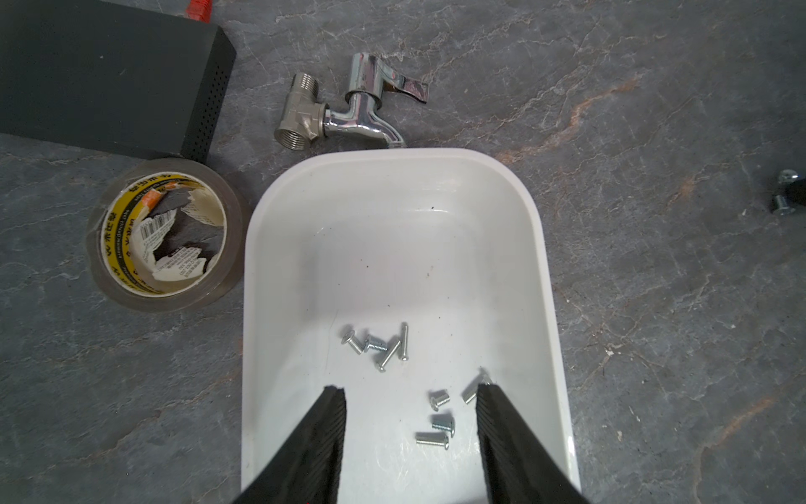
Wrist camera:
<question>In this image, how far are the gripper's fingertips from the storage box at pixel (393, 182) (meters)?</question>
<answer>0.126 m</answer>
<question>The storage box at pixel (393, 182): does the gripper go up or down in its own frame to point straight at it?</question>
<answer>up</answer>
